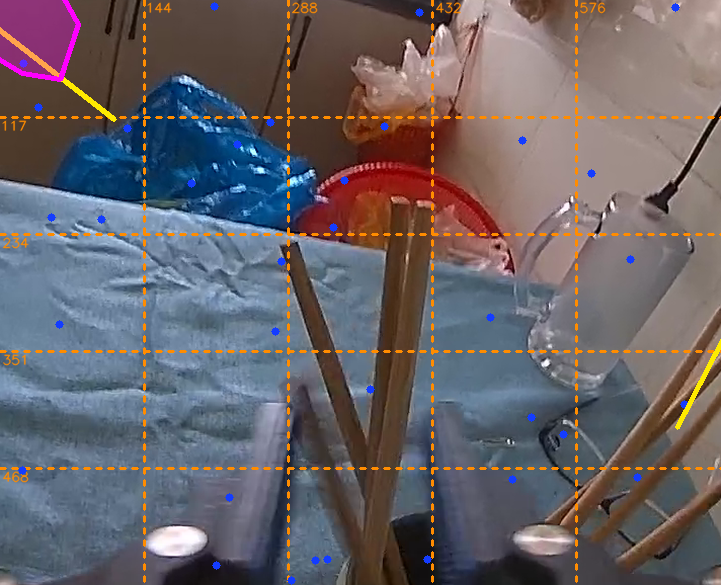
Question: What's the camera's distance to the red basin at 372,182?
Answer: 0.931 m

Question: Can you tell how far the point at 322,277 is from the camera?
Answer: 0.498 m

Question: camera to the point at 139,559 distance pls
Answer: 0.078 m

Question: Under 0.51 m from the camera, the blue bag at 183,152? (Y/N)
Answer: N

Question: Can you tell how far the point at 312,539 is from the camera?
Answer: 0.314 m

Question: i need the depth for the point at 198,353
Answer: 0.392 m

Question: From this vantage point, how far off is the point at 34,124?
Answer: 1.261 m

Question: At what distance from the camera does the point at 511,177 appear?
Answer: 1.015 m

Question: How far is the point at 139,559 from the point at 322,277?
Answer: 0.423 m

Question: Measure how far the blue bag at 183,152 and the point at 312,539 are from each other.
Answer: 0.619 m

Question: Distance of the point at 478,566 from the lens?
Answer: 0.080 m

